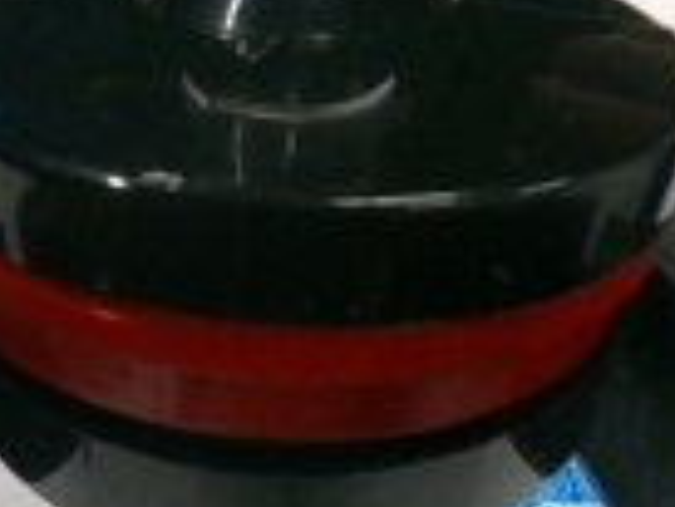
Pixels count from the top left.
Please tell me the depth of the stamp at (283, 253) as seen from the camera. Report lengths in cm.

It's 5.6 cm away.

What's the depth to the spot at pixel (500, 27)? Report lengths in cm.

I'd say 7.5 cm.

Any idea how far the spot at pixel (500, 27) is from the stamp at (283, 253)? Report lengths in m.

My estimate is 0.028 m.

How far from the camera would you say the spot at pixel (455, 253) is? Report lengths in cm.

Close to 5.8 cm.

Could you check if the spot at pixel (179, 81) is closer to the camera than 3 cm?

no

